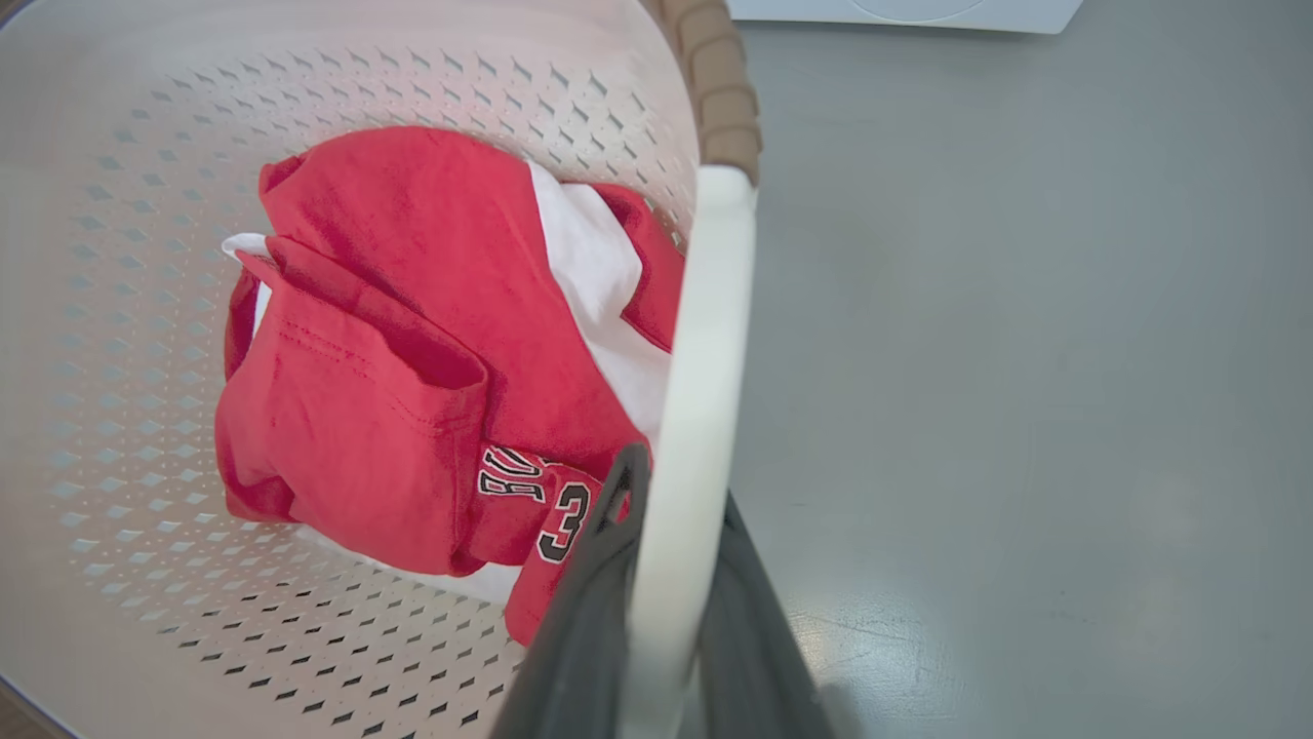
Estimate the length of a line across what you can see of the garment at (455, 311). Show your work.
Physical size ≈ 15.5 cm
Edges: (374, 557), (507, 155)
Size in pixels = √((507 − 374)² + (557 − 155)²) = 423 px
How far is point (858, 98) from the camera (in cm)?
21.9
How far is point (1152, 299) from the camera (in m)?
0.19
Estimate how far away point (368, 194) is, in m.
0.18
